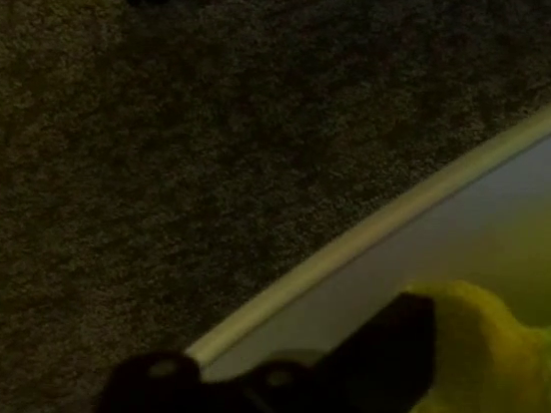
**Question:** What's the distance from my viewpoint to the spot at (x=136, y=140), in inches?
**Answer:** The camera is 36 in from the spot at (x=136, y=140).

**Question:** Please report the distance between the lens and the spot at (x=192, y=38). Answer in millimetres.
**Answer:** Maybe 879 mm.

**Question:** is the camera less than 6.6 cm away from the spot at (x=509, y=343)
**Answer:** no

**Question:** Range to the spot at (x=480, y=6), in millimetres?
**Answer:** The depth is 833 mm.

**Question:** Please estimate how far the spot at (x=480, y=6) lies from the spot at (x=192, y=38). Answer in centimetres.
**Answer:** Straight line: 34 cm.

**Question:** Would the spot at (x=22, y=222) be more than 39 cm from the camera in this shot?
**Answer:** yes

